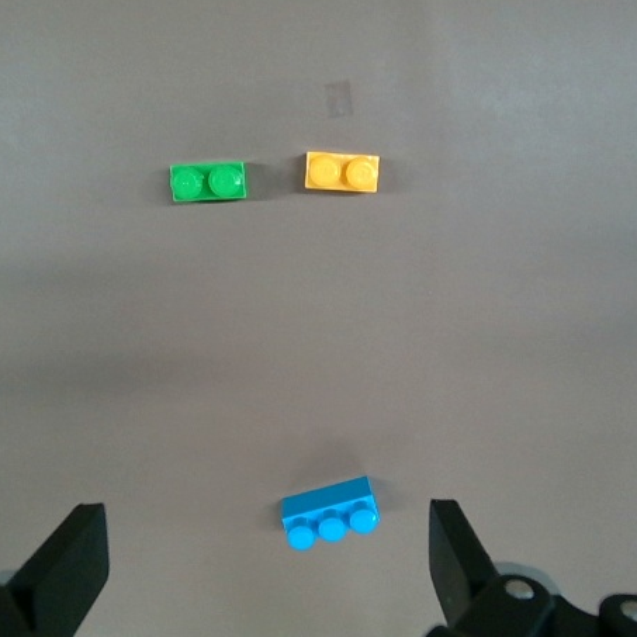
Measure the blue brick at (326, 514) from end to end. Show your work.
Real size: about 9.6 cm
Opposite edges: (283, 526), (377, 501)
Apparent size = sqrt((377 - 283)^2 + (526 - 501)^2) = 97 px
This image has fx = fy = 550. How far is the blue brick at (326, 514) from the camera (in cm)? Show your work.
Distance from the camera = focal length * real size / apparent size = 550 * 9.6 / 97 = 54.4 cm
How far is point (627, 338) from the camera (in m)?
0.551
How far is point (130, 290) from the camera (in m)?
0.519
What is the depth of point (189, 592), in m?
0.599
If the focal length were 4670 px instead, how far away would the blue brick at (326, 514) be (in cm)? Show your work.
Distance from the camera = focal length * real size / apparent size = 4670 * 9.6 / 97 = 462.2 cm
